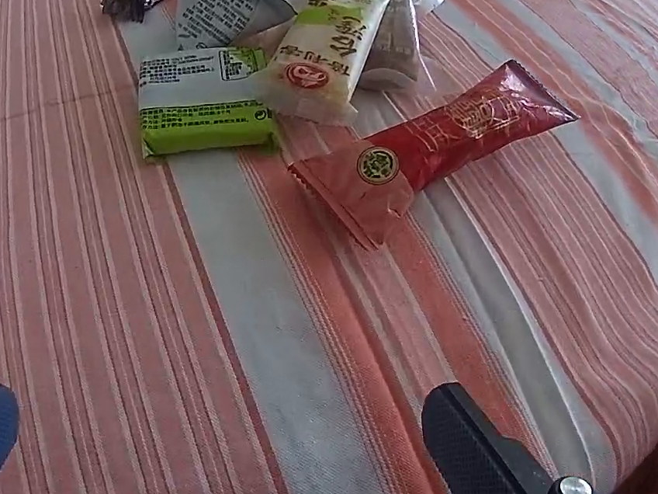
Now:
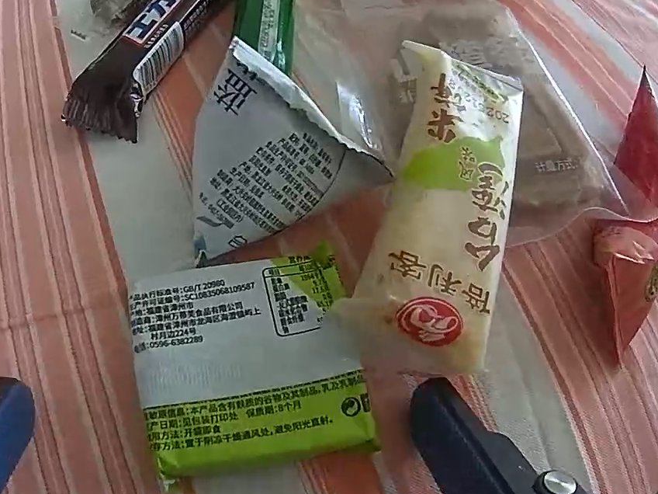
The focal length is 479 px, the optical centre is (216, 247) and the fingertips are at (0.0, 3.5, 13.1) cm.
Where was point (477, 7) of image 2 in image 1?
out of view
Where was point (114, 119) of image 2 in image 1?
[132, 9]
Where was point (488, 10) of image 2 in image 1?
out of view
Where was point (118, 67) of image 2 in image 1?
out of view
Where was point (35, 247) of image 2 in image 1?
[82, 68]
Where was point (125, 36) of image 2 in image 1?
out of view
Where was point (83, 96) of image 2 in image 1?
out of view
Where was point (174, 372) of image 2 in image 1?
[160, 94]
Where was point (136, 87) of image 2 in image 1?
out of view
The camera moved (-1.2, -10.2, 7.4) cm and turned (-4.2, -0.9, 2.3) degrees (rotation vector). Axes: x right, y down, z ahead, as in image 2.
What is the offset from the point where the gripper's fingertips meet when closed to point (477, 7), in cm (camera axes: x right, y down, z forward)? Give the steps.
In image 1: out of view, so can't triangulate
Depth by eye ≈ 16.6 cm
Right of the camera ≈ 11.3 cm
Down from the camera ≈ -10.4 cm
From the fingertips = (right, down, depth) − fingertips = (11.3, -10.4, 16.6) − (0.0, 3.5, 13.1) = (11.3, -13.9, 3.5) cm
Would closing now pinch that exact spot? no
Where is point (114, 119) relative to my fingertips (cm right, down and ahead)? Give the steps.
In image 1: (132, 9)
Lens distortion: too large to triangulate
Depth by eye ≈ 15.2 cm
Right of the camera ≈ -3.4 cm
Down from the camera ≈ -4.2 cm
From the fingertips = (right, down, depth) − fingertips = (-3.4, -4.2, 15.2) − (0.0, 3.5, 13.1) = (-3.4, -7.7, 2.1) cm
Would closing now pinch that exact spot? no
